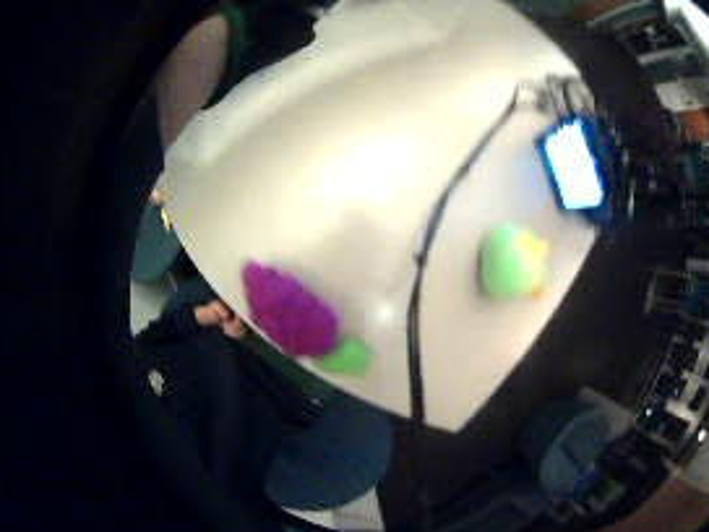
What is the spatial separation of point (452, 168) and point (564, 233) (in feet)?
0.677

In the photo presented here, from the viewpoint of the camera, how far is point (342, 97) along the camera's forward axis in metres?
0.226

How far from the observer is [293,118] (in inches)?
9.25

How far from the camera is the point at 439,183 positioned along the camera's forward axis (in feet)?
0.715

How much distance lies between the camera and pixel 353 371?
200 millimetres

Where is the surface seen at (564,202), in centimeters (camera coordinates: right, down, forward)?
(27.7, -8.9, 18.0)

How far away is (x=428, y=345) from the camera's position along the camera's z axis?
0.772ft

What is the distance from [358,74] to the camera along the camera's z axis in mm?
221

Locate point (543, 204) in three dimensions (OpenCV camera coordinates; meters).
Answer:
(0.255, -0.087, 0.204)

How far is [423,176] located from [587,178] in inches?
8.46

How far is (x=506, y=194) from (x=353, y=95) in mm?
244

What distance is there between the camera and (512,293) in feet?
0.548

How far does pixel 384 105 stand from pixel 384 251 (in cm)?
18.4

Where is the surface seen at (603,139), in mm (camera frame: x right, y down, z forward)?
(267, -153, 89)

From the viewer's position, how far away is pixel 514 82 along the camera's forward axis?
187 mm

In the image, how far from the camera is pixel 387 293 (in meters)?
0.233

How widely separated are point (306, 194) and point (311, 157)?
0.044 meters

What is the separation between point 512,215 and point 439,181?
10.7 cm
